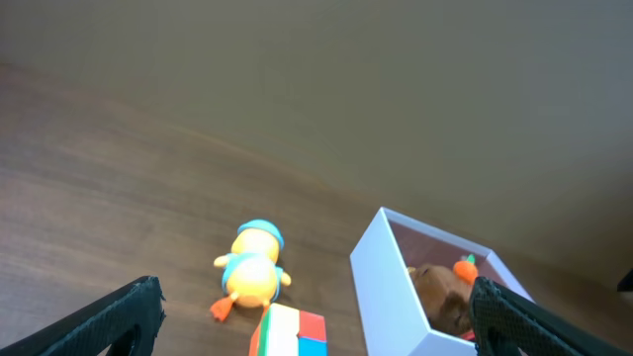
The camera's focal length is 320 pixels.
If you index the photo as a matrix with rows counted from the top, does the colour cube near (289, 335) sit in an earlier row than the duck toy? No.
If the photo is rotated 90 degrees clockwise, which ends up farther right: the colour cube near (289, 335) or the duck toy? The duck toy.
